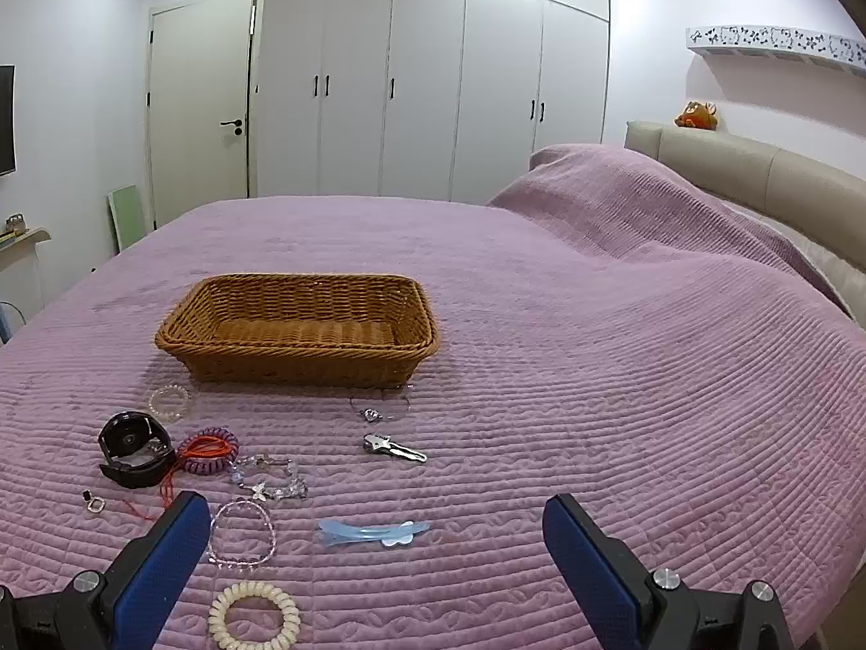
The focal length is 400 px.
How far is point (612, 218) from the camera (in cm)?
100.8
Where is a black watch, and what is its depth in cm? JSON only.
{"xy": [132, 449], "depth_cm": 30.1}
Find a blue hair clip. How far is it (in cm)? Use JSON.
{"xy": [370, 532], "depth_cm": 27.0}
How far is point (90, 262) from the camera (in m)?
1.91
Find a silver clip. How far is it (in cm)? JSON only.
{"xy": [393, 448], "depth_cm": 34.3}
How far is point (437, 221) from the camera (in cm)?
115.5
